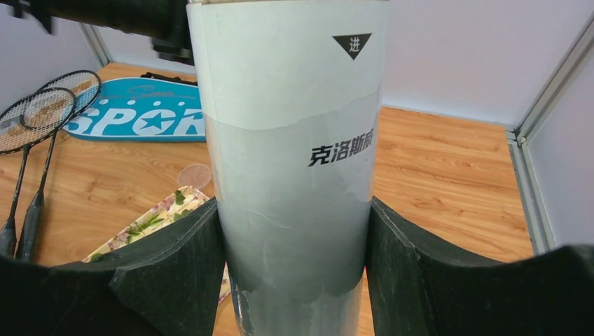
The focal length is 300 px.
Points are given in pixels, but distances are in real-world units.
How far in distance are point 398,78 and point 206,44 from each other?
0.70 meters

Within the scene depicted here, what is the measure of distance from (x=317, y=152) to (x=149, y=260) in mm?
50

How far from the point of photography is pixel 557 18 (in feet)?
1.77

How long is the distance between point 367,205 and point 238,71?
0.216 ft

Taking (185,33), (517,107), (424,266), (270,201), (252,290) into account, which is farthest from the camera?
(517,107)

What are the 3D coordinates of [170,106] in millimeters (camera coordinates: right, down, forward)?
(-304, -147, 737)

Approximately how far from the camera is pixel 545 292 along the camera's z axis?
0.133 feet

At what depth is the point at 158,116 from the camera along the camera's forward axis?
0.71 metres

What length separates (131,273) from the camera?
60mm

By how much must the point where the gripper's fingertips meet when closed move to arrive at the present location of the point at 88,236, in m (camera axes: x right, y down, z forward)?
(-0.342, 0.102, 0.354)

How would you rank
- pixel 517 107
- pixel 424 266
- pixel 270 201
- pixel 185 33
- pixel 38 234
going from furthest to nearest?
1. pixel 517 107
2. pixel 38 234
3. pixel 185 33
4. pixel 270 201
5. pixel 424 266

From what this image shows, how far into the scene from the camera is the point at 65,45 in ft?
2.76

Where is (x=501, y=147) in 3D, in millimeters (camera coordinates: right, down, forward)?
(440, -40, 631)

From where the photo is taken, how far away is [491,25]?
1.891 feet

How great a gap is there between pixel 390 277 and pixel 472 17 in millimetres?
659

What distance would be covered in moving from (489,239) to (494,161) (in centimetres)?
19.7

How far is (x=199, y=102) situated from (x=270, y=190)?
2.358 feet

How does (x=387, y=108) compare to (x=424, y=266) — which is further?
(x=387, y=108)

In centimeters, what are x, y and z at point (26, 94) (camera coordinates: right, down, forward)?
(-70.4, -18.9, 78.4)

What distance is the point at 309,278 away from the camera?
0.343 feet

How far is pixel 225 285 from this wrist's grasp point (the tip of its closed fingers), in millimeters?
343

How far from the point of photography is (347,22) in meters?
0.07

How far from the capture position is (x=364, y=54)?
7.8 cm

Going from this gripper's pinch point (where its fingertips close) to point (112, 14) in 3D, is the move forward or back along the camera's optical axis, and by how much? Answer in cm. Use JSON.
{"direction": "forward", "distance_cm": 13.2}

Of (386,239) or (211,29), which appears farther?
(386,239)

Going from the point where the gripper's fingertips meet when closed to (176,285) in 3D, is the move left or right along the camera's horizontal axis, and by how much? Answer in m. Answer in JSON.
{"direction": "left", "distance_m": 0.026}
